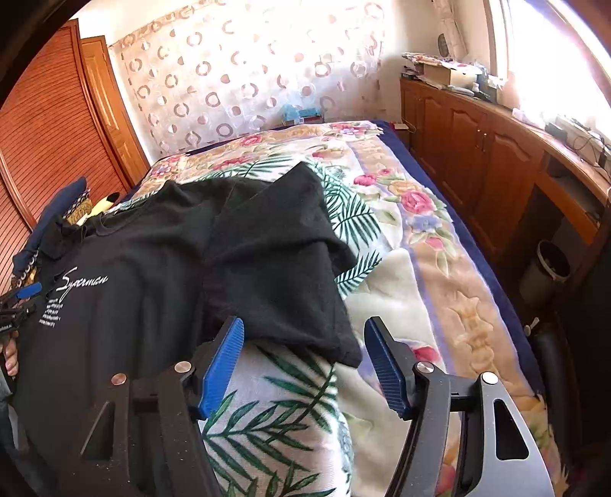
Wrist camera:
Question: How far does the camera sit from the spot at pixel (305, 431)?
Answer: Its depth is about 99 mm.

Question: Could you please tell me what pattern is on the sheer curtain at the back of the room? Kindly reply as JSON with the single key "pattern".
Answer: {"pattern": "rings"}

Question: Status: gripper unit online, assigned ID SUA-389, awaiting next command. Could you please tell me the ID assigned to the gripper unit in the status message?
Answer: SUA-389

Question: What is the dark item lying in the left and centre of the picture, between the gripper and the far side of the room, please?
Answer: A black T-shirt

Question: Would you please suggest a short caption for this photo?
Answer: Robot gripper facing clothing on a bed

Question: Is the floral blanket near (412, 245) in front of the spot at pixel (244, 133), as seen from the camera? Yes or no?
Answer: yes

